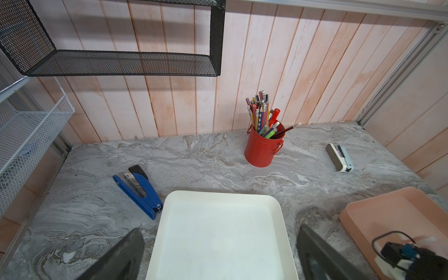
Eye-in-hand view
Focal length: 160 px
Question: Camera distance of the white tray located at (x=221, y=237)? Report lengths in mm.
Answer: 342mm from the camera.

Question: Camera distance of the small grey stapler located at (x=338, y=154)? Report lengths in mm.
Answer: 505mm from the camera.

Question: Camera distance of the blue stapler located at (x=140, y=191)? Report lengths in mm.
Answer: 377mm from the camera.

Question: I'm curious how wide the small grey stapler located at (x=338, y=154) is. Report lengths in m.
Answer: Approximately 0.053m.

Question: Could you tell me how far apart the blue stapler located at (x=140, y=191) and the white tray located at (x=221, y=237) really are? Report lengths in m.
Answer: Estimated: 0.214m.

